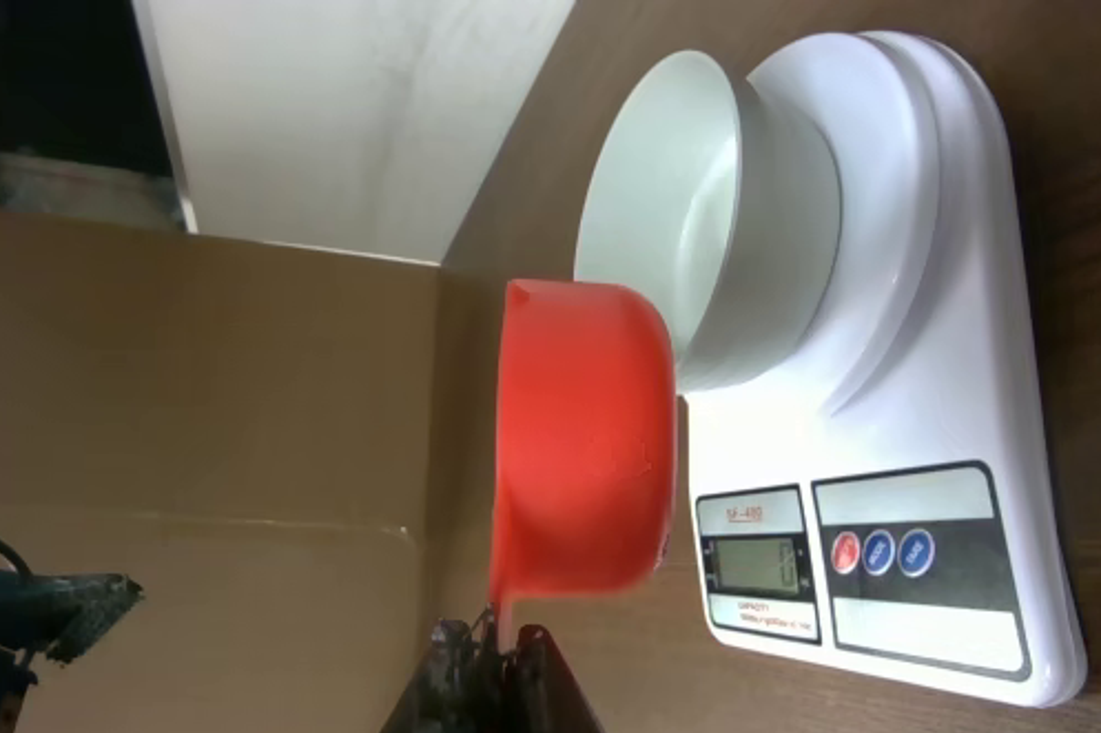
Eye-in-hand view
To get to the spot where the scoop located at (583, 499) is, the display located at (756, 563) should go, by the camera's axes, 8.6 cm left, 5.0 cm up and 17.4 cm back.
camera-frame move from the scoop located at (583, 499) to the white scale located at (882, 574): 10.4 cm right, 4.0 cm down and 11.6 cm forward
